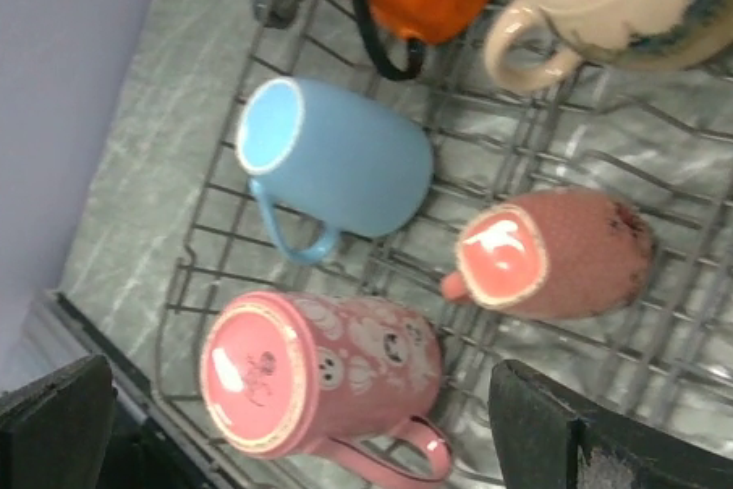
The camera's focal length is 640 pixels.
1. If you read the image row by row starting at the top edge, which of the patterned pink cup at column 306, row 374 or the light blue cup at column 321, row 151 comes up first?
the light blue cup
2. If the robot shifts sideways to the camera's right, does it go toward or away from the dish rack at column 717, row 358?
toward
